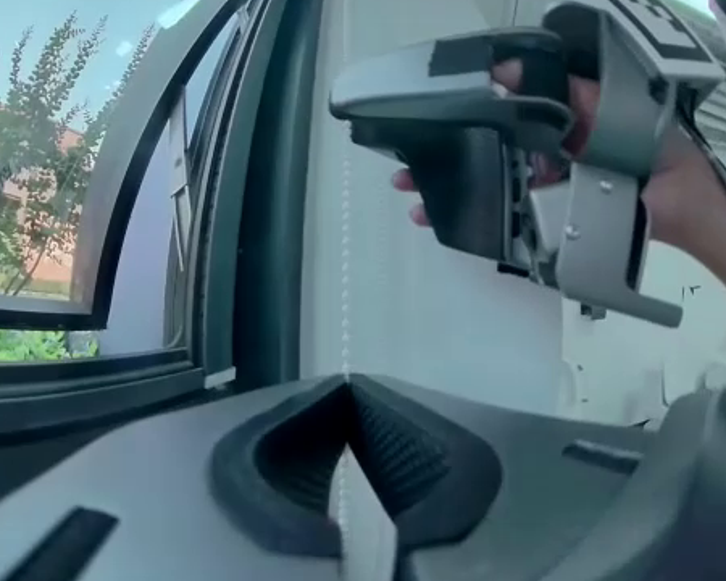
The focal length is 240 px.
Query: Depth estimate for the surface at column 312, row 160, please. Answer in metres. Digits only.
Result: 0.232
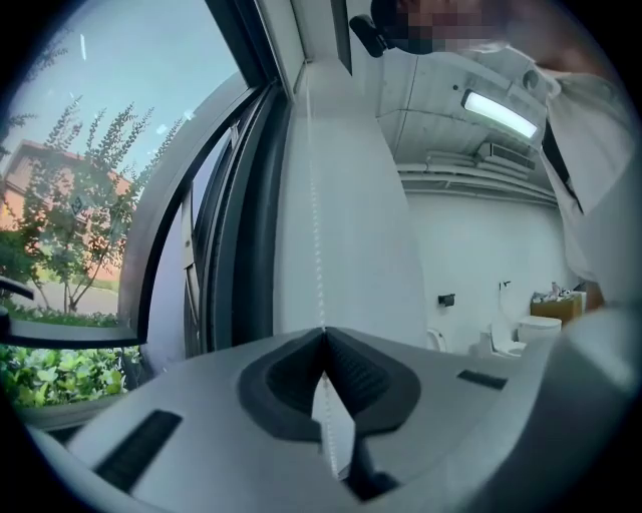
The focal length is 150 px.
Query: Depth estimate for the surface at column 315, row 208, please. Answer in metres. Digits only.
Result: 0.251
